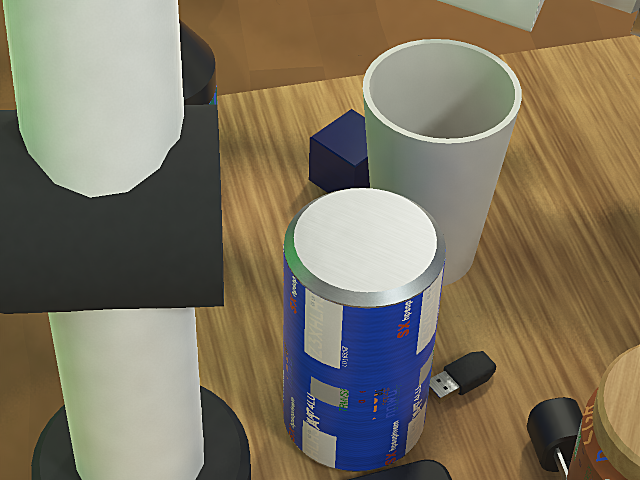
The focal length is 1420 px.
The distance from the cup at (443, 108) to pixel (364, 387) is 6.9 in.
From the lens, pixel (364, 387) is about 23.4 in away.
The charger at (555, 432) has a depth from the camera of 24.8 in.
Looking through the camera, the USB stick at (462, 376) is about 26.5 in away.
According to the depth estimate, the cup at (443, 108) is 27.8 in from the camera.
